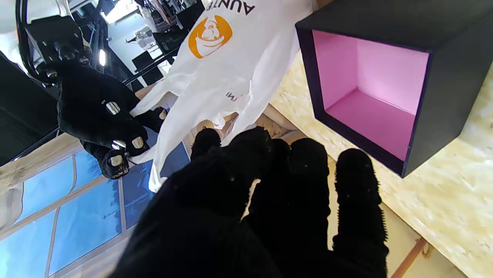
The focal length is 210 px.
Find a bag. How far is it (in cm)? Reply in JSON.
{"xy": [231, 69], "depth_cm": 22.4}
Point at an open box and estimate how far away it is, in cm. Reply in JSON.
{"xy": [370, 100], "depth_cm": 27.1}
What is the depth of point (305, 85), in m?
0.426
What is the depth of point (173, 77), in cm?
23.2
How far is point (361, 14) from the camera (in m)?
0.169
